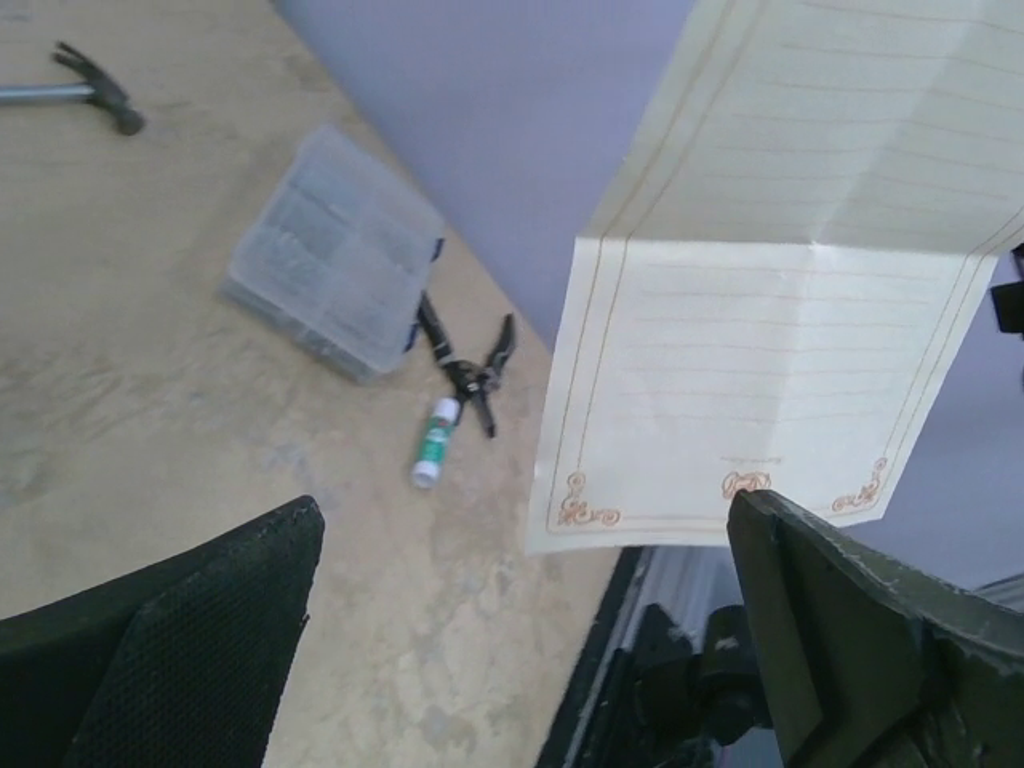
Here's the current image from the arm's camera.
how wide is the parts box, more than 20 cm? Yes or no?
no
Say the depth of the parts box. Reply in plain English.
Looks like 53.1 cm.
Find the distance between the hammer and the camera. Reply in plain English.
41.9 cm.
